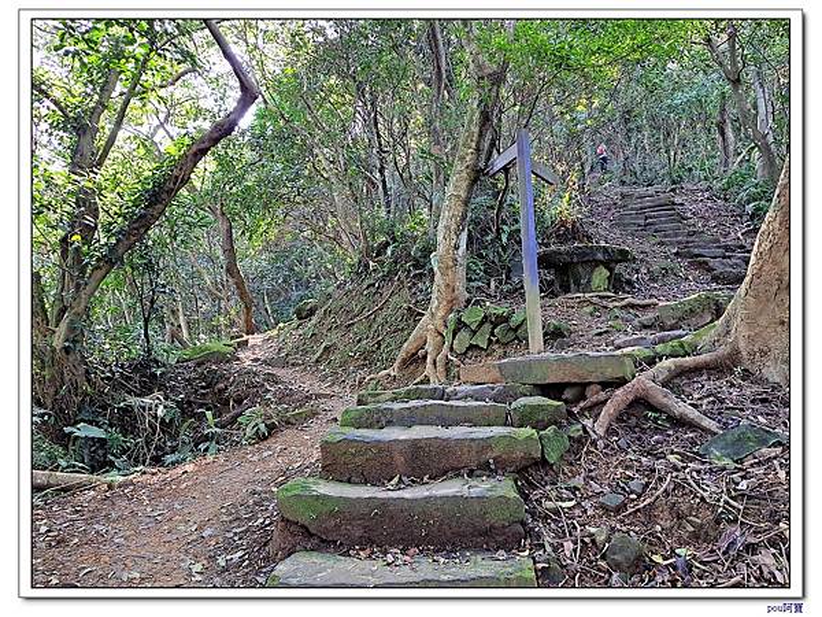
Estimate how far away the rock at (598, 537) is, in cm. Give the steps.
Edges: (600, 526), (600, 551)
True size ≈ 11.5 cm
Size in pixels = 551 − 526 = 25 px
Focal length ≈ 560 px
Distance from the camera = focal length × true size / size in pixels = 560 × 11.5 / 25 = 257.6 cm
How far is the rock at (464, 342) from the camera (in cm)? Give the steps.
Edges: (468, 328), (455, 353)
True size ≈ 31.9 cm
Size in pixels = √((468 − 455)² + (353 − 328)²) = 28 px
Distance from the camera = focal length × true size / size in pixels = 560 × 31.9 / 28 = 638.0 cm
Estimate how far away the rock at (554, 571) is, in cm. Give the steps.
Edges: (550, 555), (550, 586)
True size ≈ 13.7 cm
Size in pixels = 586 − 555 = 31 px
Distance from the camera = focal length × true size / size in pixels = 560 × 13.7 / 31 = 247.5 cm
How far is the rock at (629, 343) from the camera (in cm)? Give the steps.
Edges: (613, 344), (651, 339)
True size ≈ 32.6 cm
Size in pixels = √((651 − 613)² + (344 − 339)²) = 38 px
Distance from the camera = focal length × true size / size in pixels = 560 × 32.6 / 38 = 480.4 cm
